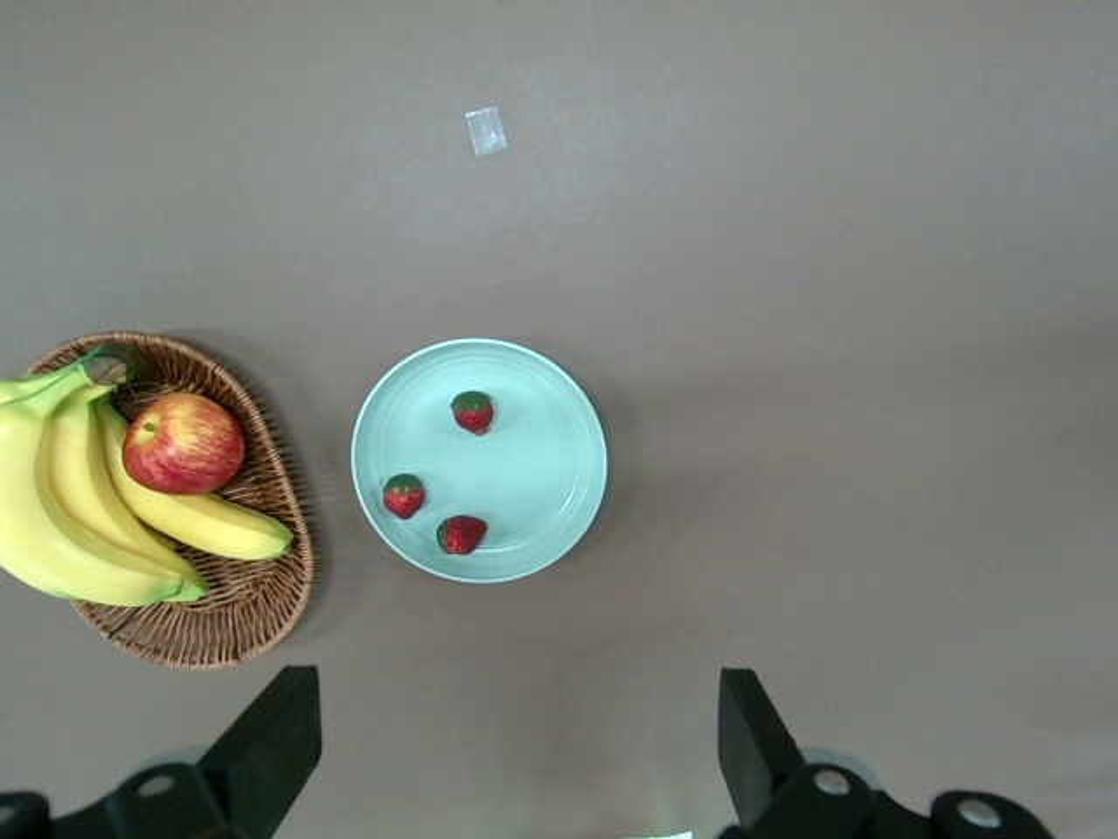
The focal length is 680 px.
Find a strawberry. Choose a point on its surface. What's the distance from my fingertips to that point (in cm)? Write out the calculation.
Where the fingertips would meet: pixel (521, 683), depth: about 16.4 cm
Strawberry: pixel (460, 533), depth: about 53.1 cm
Ahead = object depth - fingertip depth = 53.1 - 16.4 = 36.7 cm
Right of the fingertips: about -7.1 cm
Down from the fingertips: about 2.1 cm
Total distance = sqrt(ahead^2 + right^2 + down^2) = sqrt(36.7^2 + (-7.1)^2 + 2.1^2) = 37.4 cm
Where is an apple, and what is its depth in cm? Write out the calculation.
Position in the image: (184, 444)
Edge pixels: (183, 392), (183, 493)
Span in the image = 493 - 392 = 101 px
Actual span: about 7.2 cm
Depth = focal length * actual span / span in the image = 680 * 7.2 / 101 = 48.5 cm
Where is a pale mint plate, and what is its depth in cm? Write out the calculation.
Position in the image: (530, 476)
Edge pixels: (351, 461), (607, 461)
Span in the image = 607 - 351 = 256 px
Actual span: about 19.7 cm
Depth = focal length * actual span / span in the image = 680 * 19.7 / 256 = 52.3 cm
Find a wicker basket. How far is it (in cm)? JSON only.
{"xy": [254, 602], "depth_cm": 56.1}
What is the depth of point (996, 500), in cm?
56.5
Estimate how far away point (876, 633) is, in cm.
59.3
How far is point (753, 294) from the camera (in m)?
0.521
